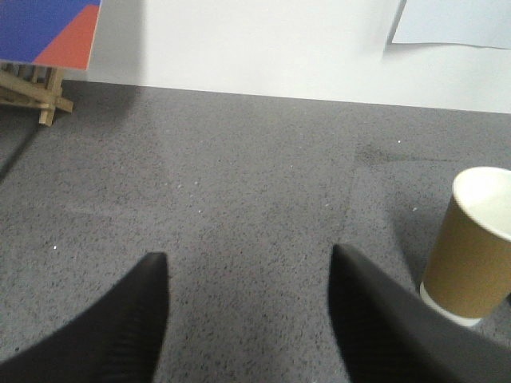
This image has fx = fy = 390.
Question: Estimate the distance between the fingertips and the cup near [465, 283].
Answer: about 28.1 cm

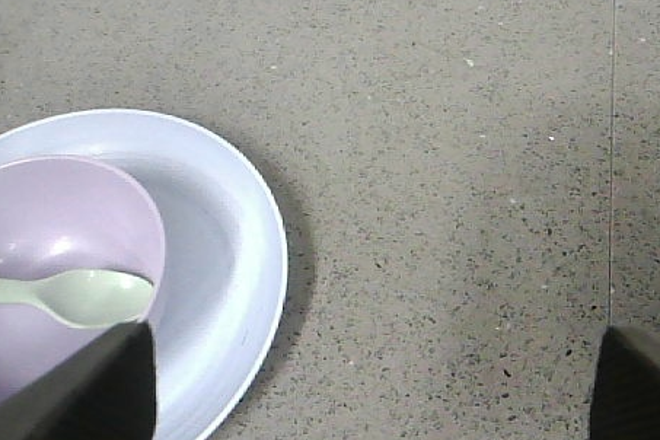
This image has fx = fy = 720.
Question: Estimate the distance between the fingertips and the spoon near [85, 299].
Answer: about 28.8 cm

